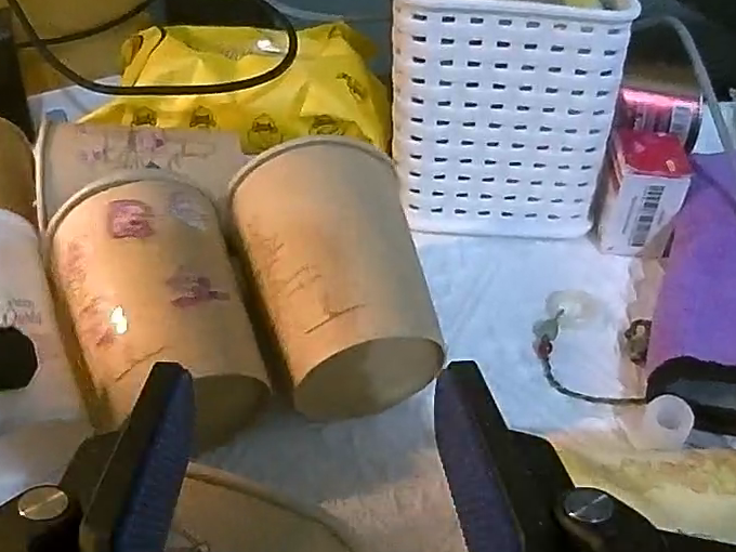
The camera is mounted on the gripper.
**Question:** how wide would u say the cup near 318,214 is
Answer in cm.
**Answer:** Just about 5.7 cm.

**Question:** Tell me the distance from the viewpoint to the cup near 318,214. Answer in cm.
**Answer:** About 22.7 cm.

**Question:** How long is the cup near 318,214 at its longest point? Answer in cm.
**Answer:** Around 10.2 cm long.

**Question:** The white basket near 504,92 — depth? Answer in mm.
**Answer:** Roughly 259 mm.

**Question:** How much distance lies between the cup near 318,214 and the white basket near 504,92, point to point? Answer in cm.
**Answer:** It comes to 9.5 cm.

